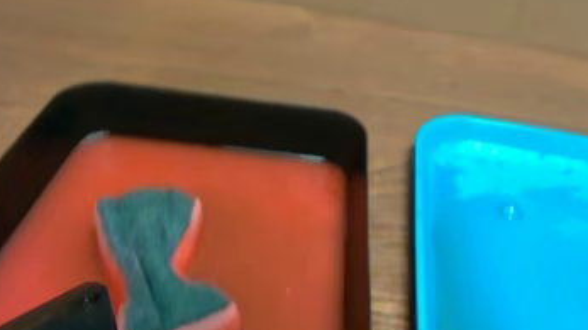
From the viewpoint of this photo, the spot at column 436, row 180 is 0.369 metres away.
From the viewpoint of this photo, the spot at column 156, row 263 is 0.266 metres away.
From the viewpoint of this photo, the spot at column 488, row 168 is 0.385 metres away.
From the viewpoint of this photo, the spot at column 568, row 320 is 0.284 metres away.
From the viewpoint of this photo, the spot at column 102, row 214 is 0.289 metres away.
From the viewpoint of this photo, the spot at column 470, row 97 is 0.470 metres away.
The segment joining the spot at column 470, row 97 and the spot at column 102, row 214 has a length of 0.318 metres.
